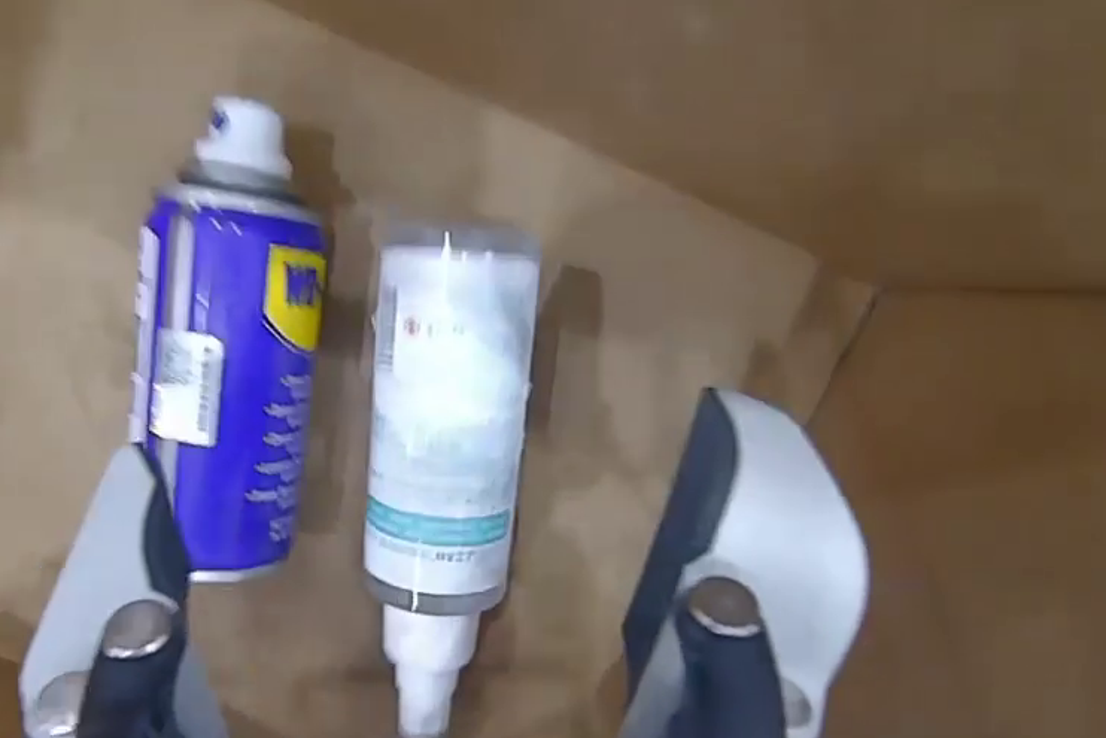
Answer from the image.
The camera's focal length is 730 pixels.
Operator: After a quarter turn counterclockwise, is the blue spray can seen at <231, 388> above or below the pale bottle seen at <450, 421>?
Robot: below
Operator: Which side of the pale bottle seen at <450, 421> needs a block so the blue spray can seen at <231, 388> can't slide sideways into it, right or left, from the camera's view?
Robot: left
